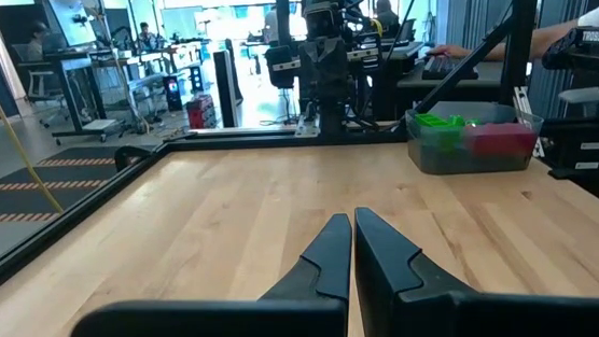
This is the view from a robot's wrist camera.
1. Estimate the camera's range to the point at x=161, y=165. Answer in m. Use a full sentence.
Along the camera's viewing axis, the point at x=161, y=165 is 0.714 m out.
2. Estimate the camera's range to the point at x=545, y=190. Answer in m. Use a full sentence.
Along the camera's viewing axis, the point at x=545, y=190 is 0.490 m out.
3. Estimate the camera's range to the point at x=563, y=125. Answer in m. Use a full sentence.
Along the camera's viewing axis, the point at x=563, y=125 is 0.705 m out.
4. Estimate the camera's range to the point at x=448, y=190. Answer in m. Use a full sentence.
Along the camera's viewing axis, the point at x=448, y=190 is 0.514 m out.
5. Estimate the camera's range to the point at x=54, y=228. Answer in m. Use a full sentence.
Along the camera's viewing axis, the point at x=54, y=228 is 0.466 m out.
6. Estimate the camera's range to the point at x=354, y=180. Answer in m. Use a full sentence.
Along the camera's viewing axis, the point at x=354, y=180 is 0.574 m out.
